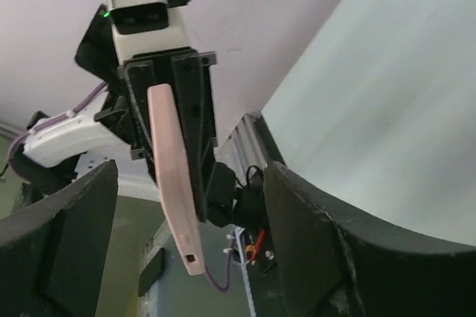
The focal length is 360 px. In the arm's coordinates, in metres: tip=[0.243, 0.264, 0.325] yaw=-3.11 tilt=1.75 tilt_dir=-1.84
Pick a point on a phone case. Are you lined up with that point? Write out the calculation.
Phone case: pixel (172, 179)
Spot straight below the gripper: right of the image
Error right in the image: about -0.020 m
Error up in the image: about 0.012 m
Image right, in the arm's axes = (cos(yaw), sin(yaw)) = (cos(-3.11), sin(-3.11)) = (-1.000, -0.032)
Image up, in the arm's axes = (-sin(yaw), cos(yaw)) = (0.032, -1.000)
Move = error right * image right + error up * image up = -0.020 * (-1.000, -0.032) + 0.012 * (0.032, -1.000) = (0.020, -0.011) m
New position = tip + move = (0.243, 0.264) + (0.020, -0.011) = (0.263, 0.253) m
Distance to move = sqrt(0.020^2 + (-0.011)^2) = 0.023 m
Lined up (within 0.02 m)? 0.023 >= 0.02, so no
